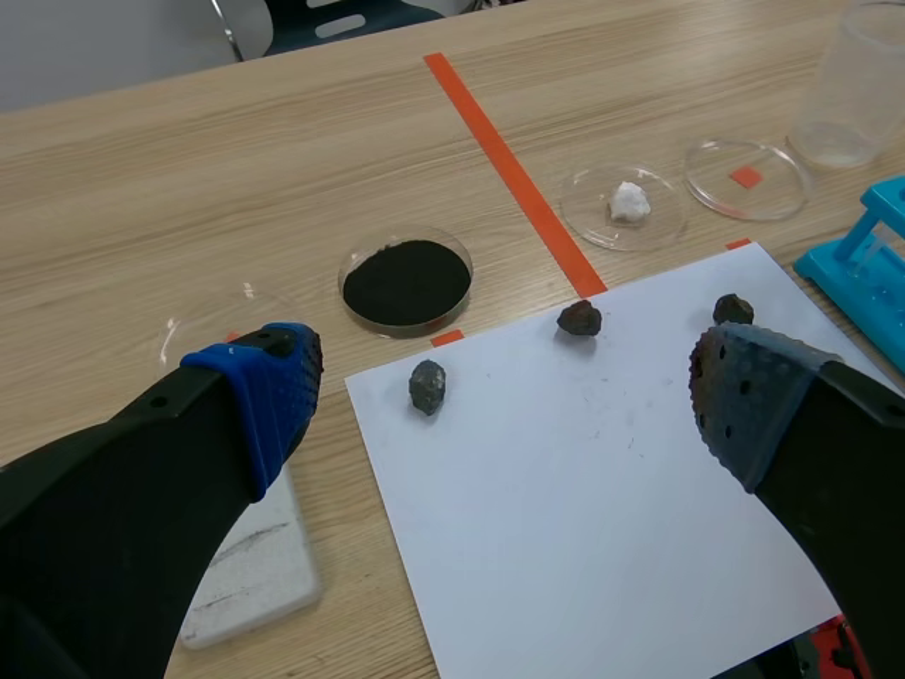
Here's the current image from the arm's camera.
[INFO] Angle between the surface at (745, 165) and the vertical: 90°
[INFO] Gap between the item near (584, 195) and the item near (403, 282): 0.08 metres
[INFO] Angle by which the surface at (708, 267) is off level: 0°
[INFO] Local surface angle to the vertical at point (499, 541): 90°
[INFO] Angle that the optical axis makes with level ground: 54°
